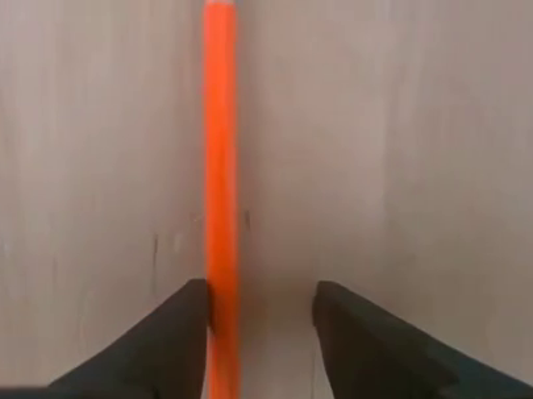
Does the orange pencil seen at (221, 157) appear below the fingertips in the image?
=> No.
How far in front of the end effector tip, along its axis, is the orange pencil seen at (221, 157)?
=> The orange pencil seen at (221, 157): 1 centimeter.
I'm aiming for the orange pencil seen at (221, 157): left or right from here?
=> Looks like left.
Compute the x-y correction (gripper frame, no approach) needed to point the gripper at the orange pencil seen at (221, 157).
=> Shift 0.5 inches left and 1.4 inches up.
